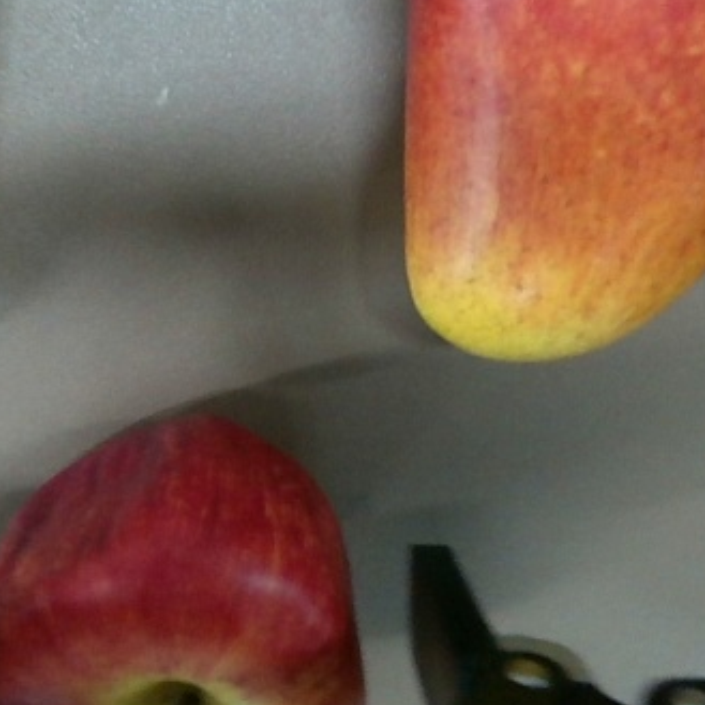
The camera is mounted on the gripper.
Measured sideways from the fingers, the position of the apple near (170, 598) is 0.2 cm left.
